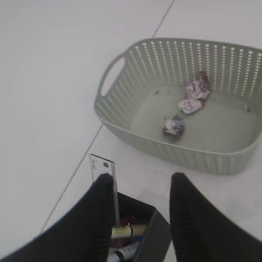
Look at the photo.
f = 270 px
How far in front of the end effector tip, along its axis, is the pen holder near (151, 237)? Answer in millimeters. Close to 94 mm.
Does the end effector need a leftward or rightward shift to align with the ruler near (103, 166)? Pretty sure it's left.
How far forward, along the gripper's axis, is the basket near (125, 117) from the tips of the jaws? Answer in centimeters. 28.7 cm.
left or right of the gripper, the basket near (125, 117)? Left, that's it.
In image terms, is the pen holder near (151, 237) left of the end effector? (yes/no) No.
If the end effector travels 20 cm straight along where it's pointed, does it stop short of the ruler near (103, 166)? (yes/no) No.
